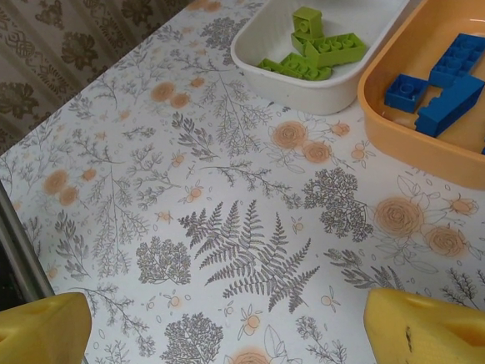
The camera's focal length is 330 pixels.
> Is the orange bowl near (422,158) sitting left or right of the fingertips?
right
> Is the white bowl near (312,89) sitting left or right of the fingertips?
right
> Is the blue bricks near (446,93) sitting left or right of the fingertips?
right
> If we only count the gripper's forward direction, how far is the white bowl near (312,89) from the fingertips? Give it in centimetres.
27.5 cm
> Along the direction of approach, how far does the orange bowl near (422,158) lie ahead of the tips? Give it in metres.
0.199 m
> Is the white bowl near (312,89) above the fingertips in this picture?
yes
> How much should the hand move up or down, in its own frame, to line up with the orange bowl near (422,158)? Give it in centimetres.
down by 3.1 cm
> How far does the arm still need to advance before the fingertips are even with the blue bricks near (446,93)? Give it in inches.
9.7 in
